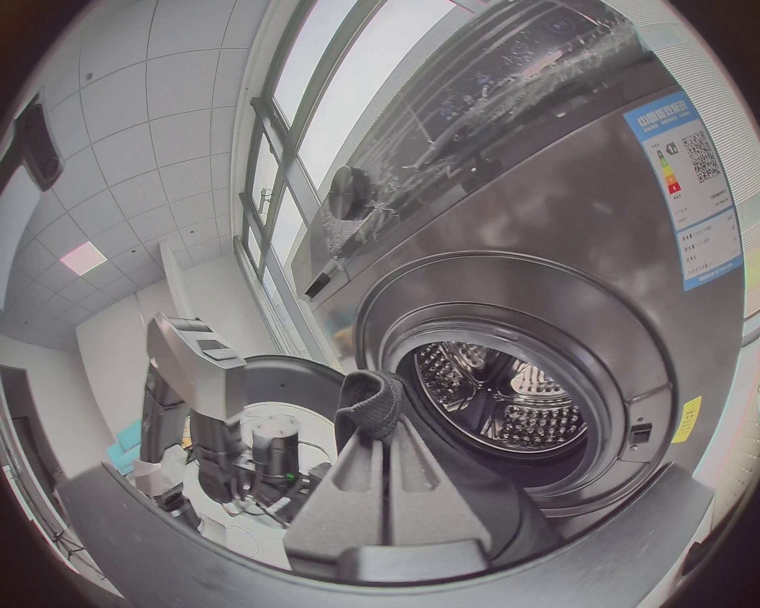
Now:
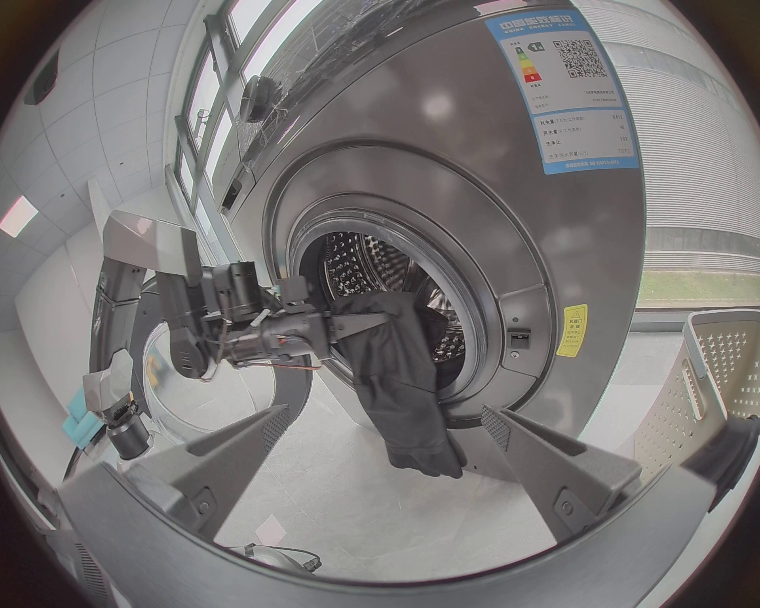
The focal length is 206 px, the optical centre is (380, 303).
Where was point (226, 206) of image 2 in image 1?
[309, 294]
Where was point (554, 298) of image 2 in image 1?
[678, 395]
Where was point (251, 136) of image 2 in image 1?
[346, 234]
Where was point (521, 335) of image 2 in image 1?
[643, 431]
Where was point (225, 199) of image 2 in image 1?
[308, 289]
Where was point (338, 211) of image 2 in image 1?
[449, 320]
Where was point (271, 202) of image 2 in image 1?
[367, 301]
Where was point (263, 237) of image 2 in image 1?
[353, 332]
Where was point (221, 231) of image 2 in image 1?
[288, 300]
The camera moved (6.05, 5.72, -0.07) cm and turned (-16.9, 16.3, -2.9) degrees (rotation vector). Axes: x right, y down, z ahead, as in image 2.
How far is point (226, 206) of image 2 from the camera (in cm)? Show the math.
In image 1: (309, 294)
Lens distortion: too large to triangulate
Depth by eye ≈ 32.2 cm
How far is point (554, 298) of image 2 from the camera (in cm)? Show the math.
In image 1: (678, 395)
Lens distortion: too large to triangulate
Depth by eye ≈ 12.9 cm
